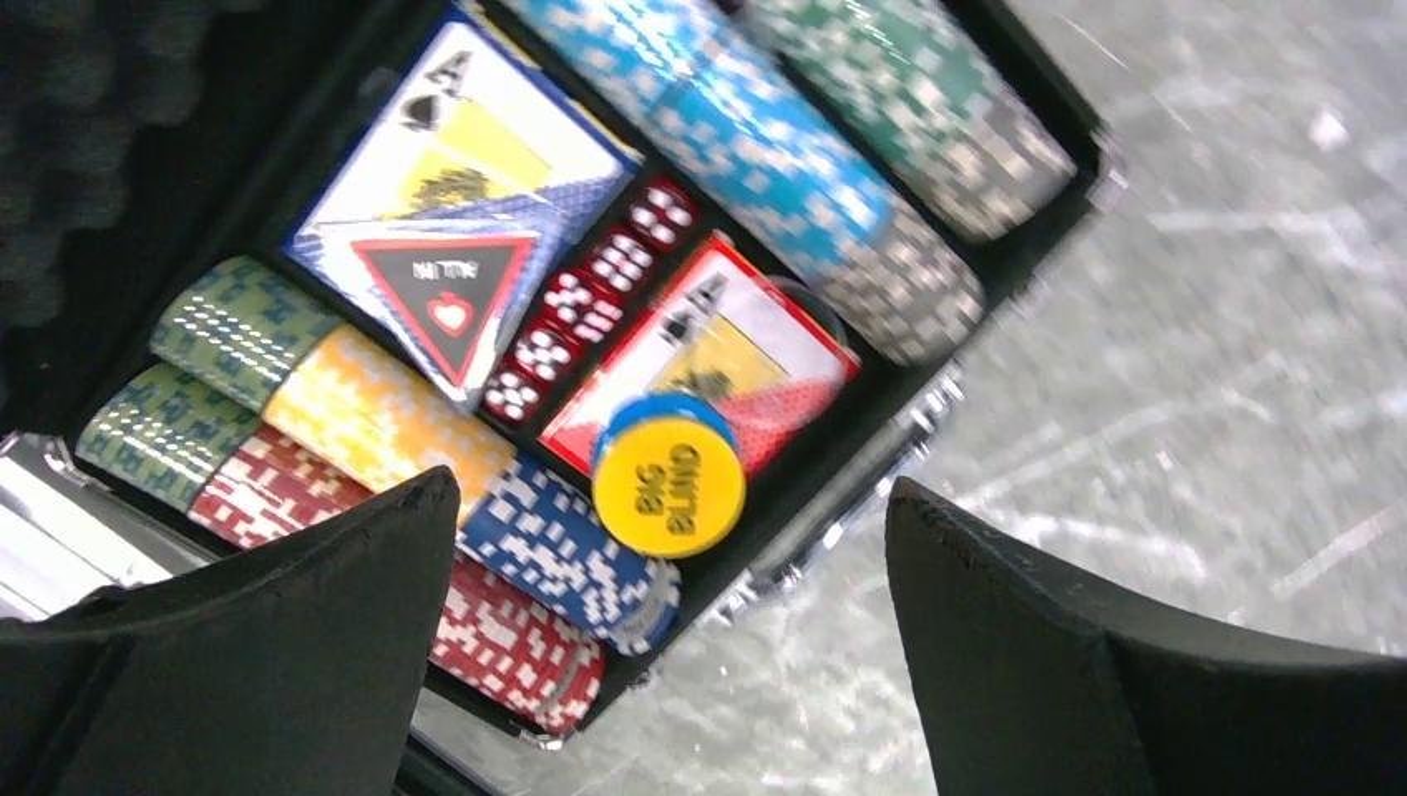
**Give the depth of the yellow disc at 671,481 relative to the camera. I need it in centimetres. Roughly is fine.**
It's roughly 24 cm from the lens.

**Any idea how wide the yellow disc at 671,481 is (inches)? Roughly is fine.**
I'd put it at 2 in.

